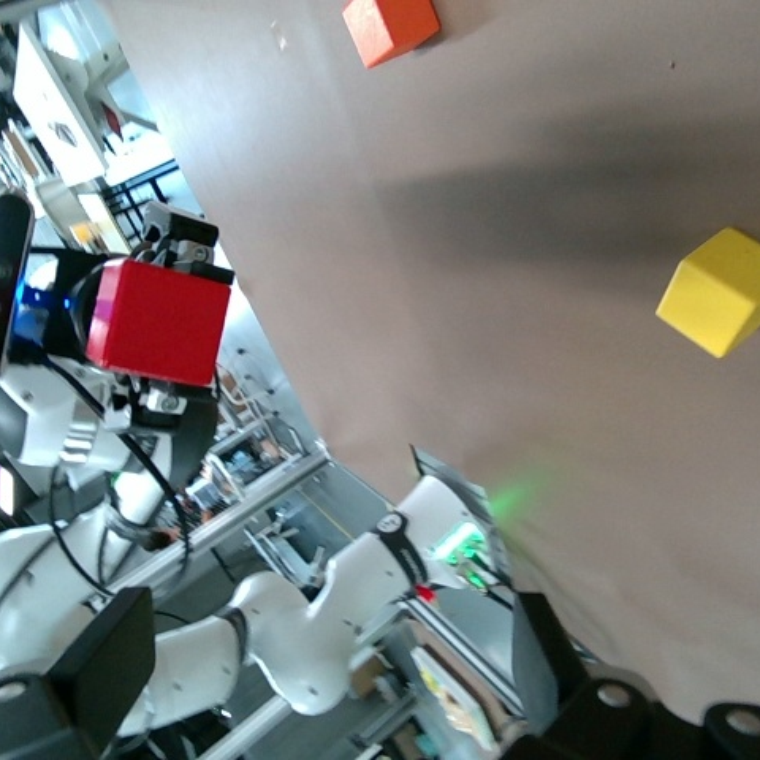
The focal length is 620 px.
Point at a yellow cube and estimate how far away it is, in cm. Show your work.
Position in the image: (725, 288)
Endpoints: (690, 340), (759, 240)
Apparent span = sqrt((759 - 690)^2 + (340 - 240)^2) = 121 px
Physical span ≈ 7.0 cm
Depth = focal length * physical span / apparent span = 620 * 7.0 / 121 = 35.9 cm
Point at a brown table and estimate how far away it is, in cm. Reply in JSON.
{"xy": [502, 220], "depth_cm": 55.2}
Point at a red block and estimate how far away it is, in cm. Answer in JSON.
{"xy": [160, 322], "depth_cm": 30.1}
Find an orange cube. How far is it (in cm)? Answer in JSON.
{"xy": [390, 27], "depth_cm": 47.8}
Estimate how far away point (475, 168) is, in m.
0.546
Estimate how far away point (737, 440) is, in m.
0.461
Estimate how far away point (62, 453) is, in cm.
40.2
